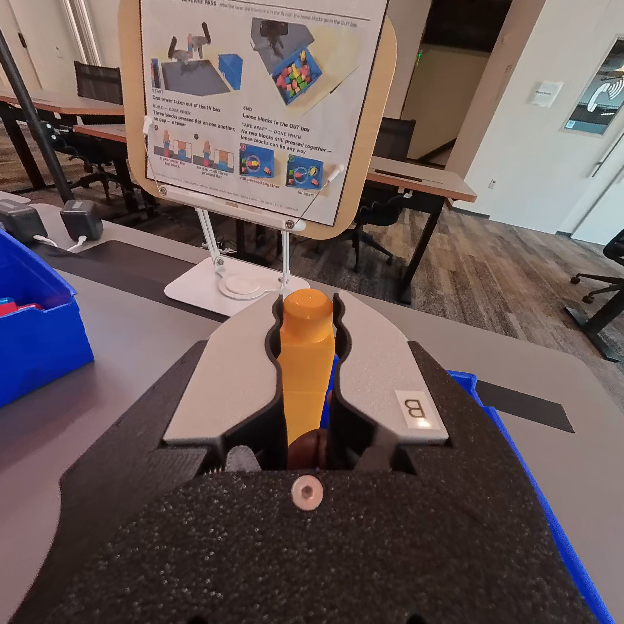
> how much deeper in the frame is the spot at (431, 34) than the spot at (559, 187)
In feet, please. Tell me briefly.
Roughly 4.2 ft.
> Compute the depth of the brown block at (307, 449) in camera coordinates. In feet, please. Tell me briefly.
It's roughly 0.6 ft from the lens.
> What's the camera depth reading for the spot at (506, 356)? In feet, please. Tell me briefly.
It's about 1.5 ft away.
> distance from camera to the spot at (216, 197)? In feet, please. Tell me briefly.
1.2 ft or so.
> Does the spot at (482, 52) or the spot at (503, 32) sit farther from the camera? Tell me briefly.
It's the spot at (482, 52).
> Tell me if the spot at (399, 252) is beyond 10 ft from the camera. Yes or no?
no
